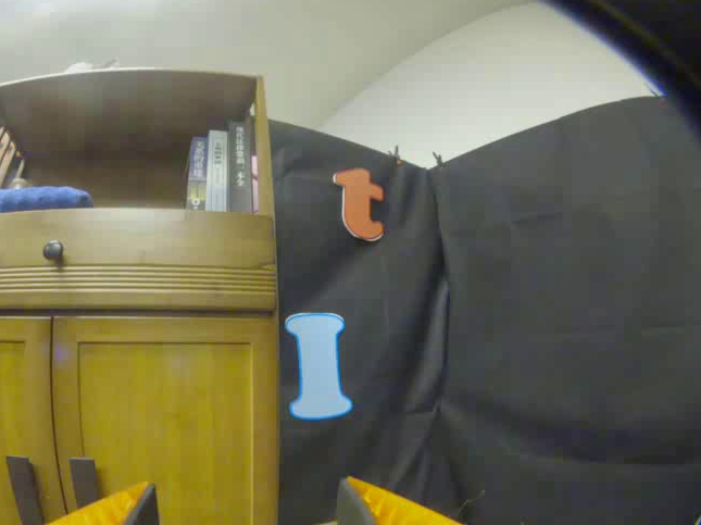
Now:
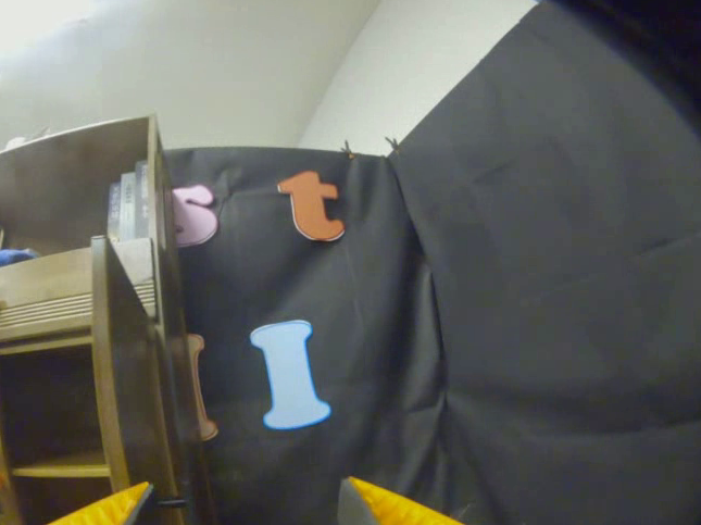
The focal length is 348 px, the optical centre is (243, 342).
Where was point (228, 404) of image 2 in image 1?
hidden
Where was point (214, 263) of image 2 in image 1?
hidden
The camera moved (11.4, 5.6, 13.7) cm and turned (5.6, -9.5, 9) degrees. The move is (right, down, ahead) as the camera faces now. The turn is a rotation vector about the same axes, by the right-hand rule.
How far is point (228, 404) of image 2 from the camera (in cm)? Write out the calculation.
Match in image 1: hidden, so can't triangulate
Estimated depth: about 82.7 cm
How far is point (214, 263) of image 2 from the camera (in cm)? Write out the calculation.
Match in image 1: hidden, so can't triangulate
Estimated depth: about 91.2 cm
